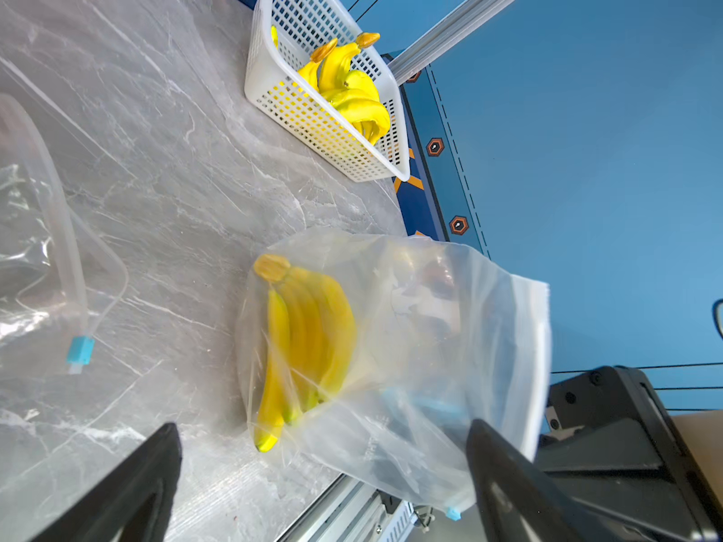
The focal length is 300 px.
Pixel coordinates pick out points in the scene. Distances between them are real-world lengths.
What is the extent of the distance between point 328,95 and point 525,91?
17.79 inches

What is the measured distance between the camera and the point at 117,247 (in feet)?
0.837

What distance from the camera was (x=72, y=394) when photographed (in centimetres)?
21.0

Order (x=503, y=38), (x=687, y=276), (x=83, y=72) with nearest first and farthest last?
(x=83, y=72)
(x=687, y=276)
(x=503, y=38)

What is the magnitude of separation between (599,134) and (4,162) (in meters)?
0.859

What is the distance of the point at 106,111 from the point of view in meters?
0.273

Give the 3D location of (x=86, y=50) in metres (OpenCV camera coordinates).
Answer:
(-0.275, -0.207, 0.270)

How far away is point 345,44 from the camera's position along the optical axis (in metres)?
0.588

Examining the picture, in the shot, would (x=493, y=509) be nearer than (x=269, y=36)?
Yes

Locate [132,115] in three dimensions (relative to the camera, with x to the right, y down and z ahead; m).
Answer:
(-0.243, -0.154, 0.293)

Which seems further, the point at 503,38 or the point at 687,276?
the point at 503,38

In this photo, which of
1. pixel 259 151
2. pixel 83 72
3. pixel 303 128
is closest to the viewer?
pixel 83 72

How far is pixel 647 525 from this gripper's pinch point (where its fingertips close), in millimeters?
153

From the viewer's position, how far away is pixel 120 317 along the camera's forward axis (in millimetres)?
246

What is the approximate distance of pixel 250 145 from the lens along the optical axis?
1.377 ft

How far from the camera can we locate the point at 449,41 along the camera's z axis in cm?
74.7

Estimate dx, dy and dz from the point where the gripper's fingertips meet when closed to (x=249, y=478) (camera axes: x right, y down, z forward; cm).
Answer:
(-10.7, 15.5, 21.4)

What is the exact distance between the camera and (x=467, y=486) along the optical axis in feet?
0.454

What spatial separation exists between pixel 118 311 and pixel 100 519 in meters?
0.250

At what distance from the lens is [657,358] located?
2.033 ft

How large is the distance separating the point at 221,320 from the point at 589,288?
2.270ft

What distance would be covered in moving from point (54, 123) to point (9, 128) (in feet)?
0.104

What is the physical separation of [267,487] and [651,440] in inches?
12.70

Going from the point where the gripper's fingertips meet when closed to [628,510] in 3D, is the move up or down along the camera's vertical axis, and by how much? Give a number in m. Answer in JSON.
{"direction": "down", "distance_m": 0.049}

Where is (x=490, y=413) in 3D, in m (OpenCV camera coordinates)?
(0.055, 0.058, 0.141)

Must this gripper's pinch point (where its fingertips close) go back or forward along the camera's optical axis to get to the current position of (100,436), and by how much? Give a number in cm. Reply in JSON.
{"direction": "forward", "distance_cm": 12.3}

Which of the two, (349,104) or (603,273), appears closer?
(349,104)
